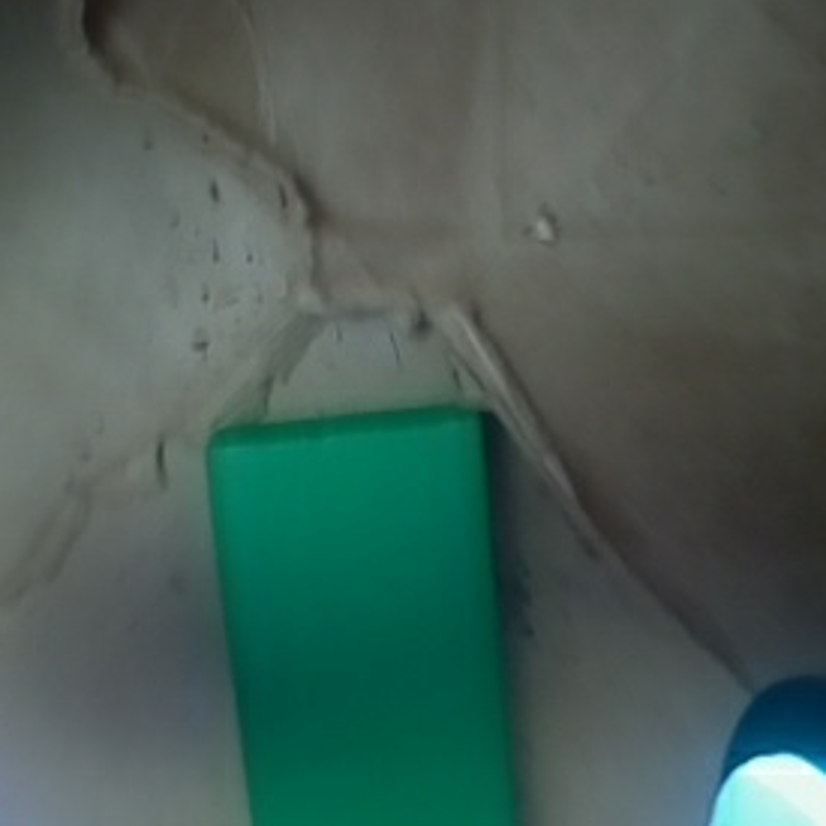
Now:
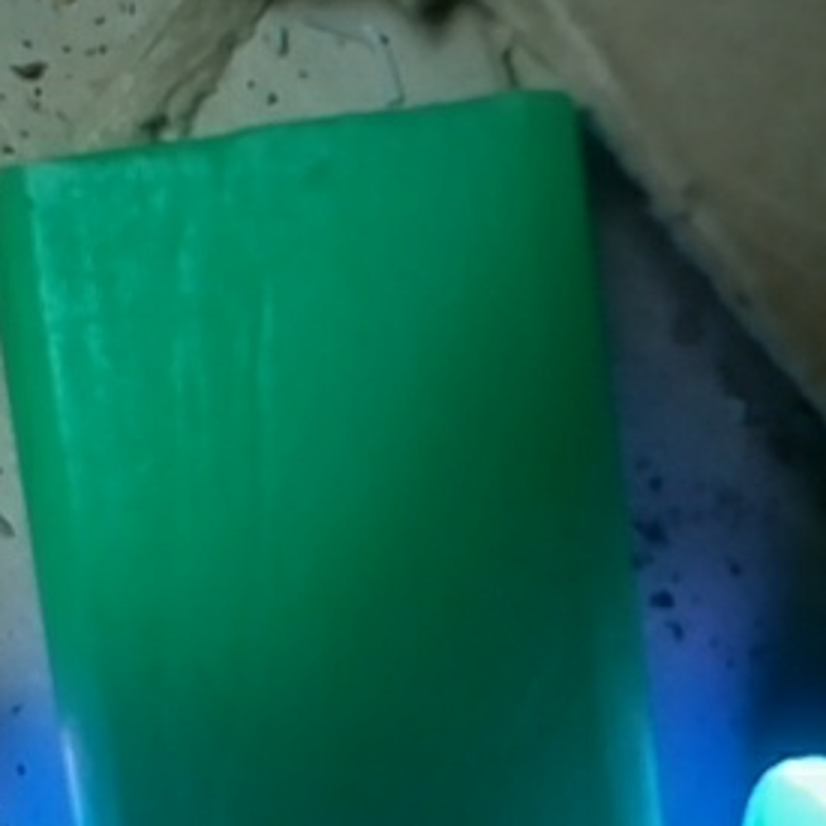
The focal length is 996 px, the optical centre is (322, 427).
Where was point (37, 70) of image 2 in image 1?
[204, 345]
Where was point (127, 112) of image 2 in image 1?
[255, 375]
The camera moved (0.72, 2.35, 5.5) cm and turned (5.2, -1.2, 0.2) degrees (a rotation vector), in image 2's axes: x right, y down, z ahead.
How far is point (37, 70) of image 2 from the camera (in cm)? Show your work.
Match in image 1: (204, 345)
Lens distortion: small
With the camera's turn undone = (204, 345) rotated by (-5.2, 1.2, -0.2) degrees = (225, 436)
Parallax in y = 436 - 70 = 366 px
Pixels from centre = 436 - 427 = 9 px
Depth = (focal length * move down - pixels from centre * move ahead) / parallax = (996 * 2.35 - 9 * 5.5) / 366 = (2340.6 - 49.5) / 366 = 2291.1 / 366 = 6.3 cm
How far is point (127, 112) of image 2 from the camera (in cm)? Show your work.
Match in image 1: (255, 375)
Lens distortion: small
With the camera's turn undone = (255, 375) rotated by (-5.2, 1.2, -0.2) degrees = (276, 466)
Parallax in y = 466 - 112 = 354 px
Pixels from centre = 466 - 427 = 39 px
Depth = (focal length * move down - pixels from centre * move ahead) / parallax = (996 * 2.35 - 39 * 5.5) / 354 = (2340.6 - 214.5) / 354 = 2126.1 / 354 = 6.0 cm
